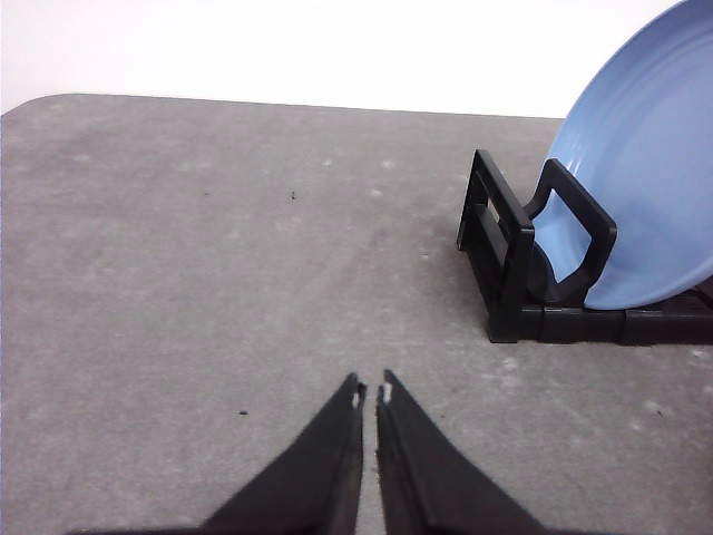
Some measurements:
What's the depth to pixel column 437, row 90? Reply in plain English.
Answer:
Looks like 70.3 centimetres.
What's the camera depth reading for pixel column 140, row 244? Reply in plain English.
Answer:
Roughly 38.0 centimetres from the viewpoint.
Could you estimate how much farther pixel column 562, row 85 is from the camera than pixel column 421, row 203? Reply in plain English.
Answer:
Depth difference is 23.0 centimetres.
